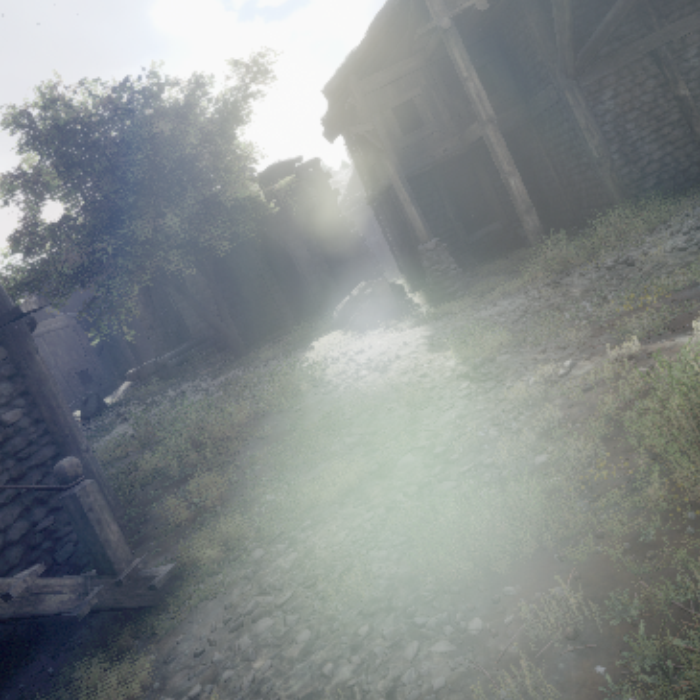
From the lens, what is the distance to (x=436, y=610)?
4792 mm

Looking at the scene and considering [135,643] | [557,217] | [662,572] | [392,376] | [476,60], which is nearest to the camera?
[662,572]

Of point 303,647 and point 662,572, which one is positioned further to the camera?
point 303,647

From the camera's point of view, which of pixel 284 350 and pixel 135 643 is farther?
pixel 284 350

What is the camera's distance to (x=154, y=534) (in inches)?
367

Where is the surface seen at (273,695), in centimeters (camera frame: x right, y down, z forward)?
(-55, 242, 482)

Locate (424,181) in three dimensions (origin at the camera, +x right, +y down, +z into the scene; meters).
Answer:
(2.50, -5.70, 19.90)

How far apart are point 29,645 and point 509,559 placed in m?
6.19

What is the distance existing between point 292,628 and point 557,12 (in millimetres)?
14181

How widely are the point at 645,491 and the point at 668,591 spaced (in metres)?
1.19

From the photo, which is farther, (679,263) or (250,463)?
(679,263)

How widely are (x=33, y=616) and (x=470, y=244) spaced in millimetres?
16959

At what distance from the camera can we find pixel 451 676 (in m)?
4.14

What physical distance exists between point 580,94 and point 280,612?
46.7 ft

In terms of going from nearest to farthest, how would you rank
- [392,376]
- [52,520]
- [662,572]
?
[662,572] → [52,520] → [392,376]

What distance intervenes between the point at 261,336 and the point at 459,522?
23424 mm

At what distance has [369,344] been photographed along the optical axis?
14.1 meters

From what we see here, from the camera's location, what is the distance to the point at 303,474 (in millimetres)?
8864

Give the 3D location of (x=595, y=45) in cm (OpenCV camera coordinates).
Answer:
(611, -759, 1428)

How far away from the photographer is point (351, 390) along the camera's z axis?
36.0 ft

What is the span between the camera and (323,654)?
4967 mm

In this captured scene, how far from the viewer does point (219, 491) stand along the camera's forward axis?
923 cm

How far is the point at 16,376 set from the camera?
8889mm
